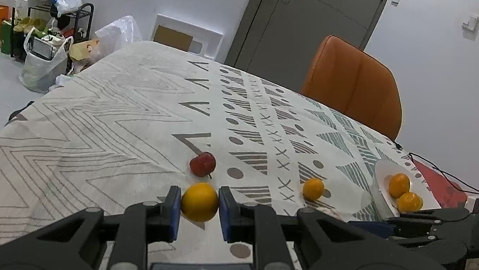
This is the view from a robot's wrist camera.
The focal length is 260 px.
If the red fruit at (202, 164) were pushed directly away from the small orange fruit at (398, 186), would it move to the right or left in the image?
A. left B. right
A. left
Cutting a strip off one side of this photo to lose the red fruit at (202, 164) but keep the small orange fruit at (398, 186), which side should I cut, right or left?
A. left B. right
A. left
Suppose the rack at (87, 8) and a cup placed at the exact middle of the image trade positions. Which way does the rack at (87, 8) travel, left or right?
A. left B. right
B. right
